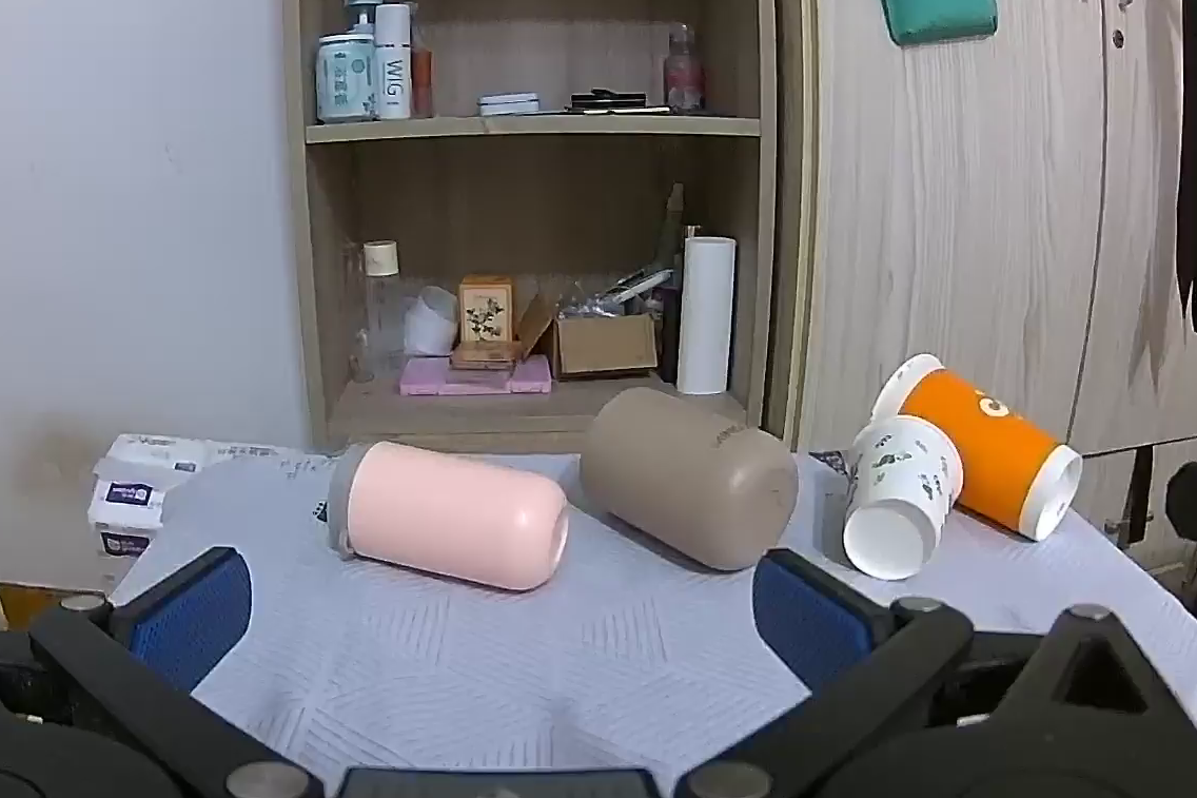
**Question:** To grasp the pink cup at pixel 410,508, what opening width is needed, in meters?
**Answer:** Around 0.060 meters.

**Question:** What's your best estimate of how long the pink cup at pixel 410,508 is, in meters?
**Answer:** Around 0.121 meters.

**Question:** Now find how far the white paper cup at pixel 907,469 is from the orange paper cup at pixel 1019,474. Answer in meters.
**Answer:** Around 0.092 meters.

